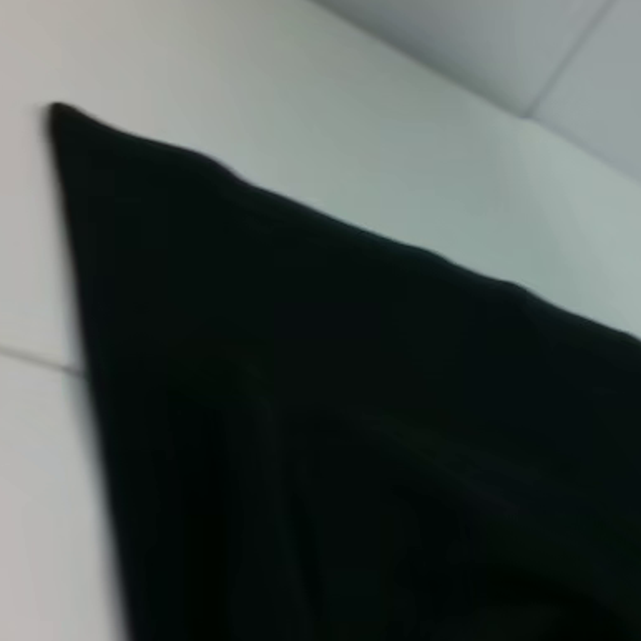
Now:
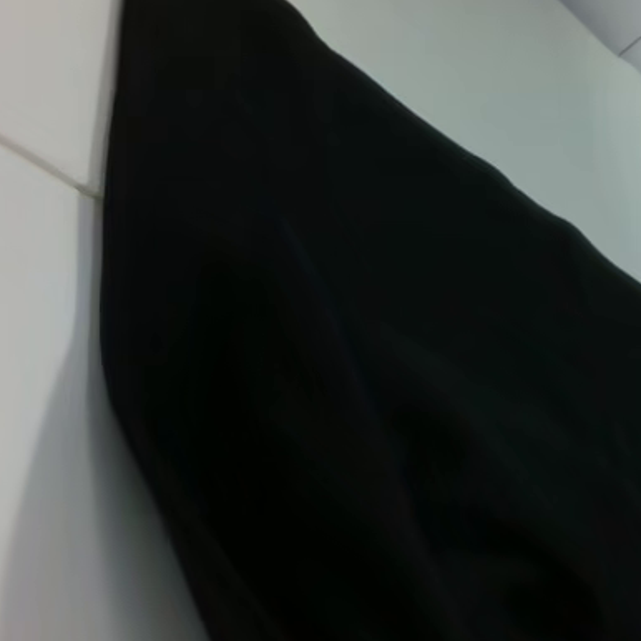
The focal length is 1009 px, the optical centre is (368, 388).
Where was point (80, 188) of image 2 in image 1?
[63, 369]
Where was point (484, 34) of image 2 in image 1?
[393, 134]
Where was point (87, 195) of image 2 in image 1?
[70, 374]
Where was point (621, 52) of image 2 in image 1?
[526, 115]
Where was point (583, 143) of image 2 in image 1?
[510, 207]
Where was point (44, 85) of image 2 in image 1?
[9, 288]
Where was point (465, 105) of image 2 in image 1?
[392, 202]
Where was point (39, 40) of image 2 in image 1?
out of view
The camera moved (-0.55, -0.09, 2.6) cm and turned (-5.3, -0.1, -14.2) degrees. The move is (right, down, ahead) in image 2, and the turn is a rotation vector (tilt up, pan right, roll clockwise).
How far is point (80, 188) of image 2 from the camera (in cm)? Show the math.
In image 1: (63, 369)
Lens distortion: small
Without the rotation = (63, 369) rotated by (5.3, 0.1, 14.2) degrees = (88, 201)
Shift in y = 201 − 188 = 13 px
Pixels from centre = 201 − 388 = -187 px
Depth = (focal length × move down − pixels from centre × move ahead) ÷ shift = (1009 × (-0.09) − (-187) × 2.6) ÷ 13 = (-90.81 − (-486.2)) ÷ 13 = 395.39 ÷ 13 = 30.4 cm
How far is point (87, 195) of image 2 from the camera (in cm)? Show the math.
In image 1: (70, 374)
Lens distortion: small
Without the rotation = (70, 374) rotated by (5.3, 0.1, 14.2) degrees = (93, 208)
Shift in y = 208 − 195 = 13 px
Pixels from centre = 208 − 388 = -180 px
Depth = (focal length × move down − pixels from centre × move ahead) ÷ shift = (1009 × (-0.09) − (-180) × 2.6) ÷ 13 = (-90.81 − (-468)) ÷ 13 = 377.19 ÷ 13 = 29.0 cm
